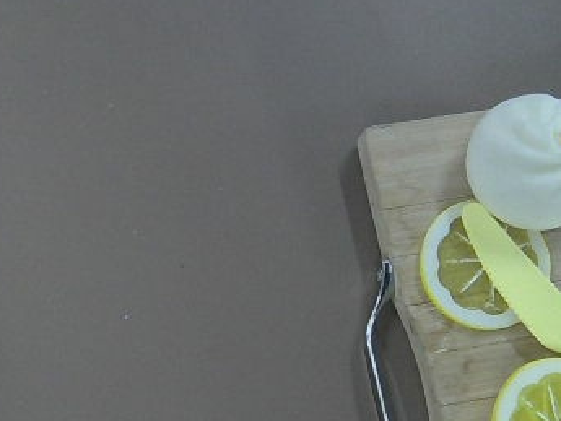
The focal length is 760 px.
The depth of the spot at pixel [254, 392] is 33 cm.
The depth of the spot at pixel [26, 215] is 34 cm.
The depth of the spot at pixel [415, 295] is 34 cm.
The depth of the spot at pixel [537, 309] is 33 cm.
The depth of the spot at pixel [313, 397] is 33 cm.
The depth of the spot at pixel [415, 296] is 34 cm.
